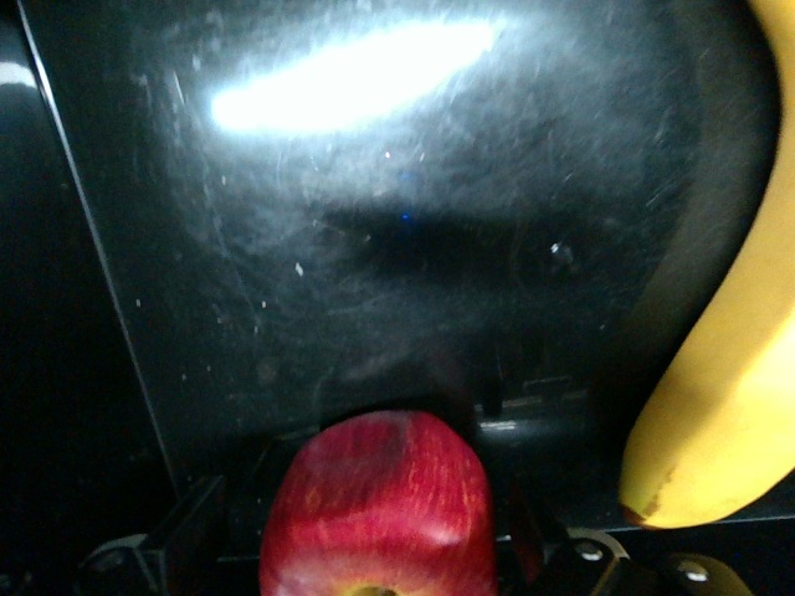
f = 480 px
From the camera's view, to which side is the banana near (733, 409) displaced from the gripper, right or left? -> Right.
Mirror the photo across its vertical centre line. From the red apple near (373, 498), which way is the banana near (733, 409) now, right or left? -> Left.
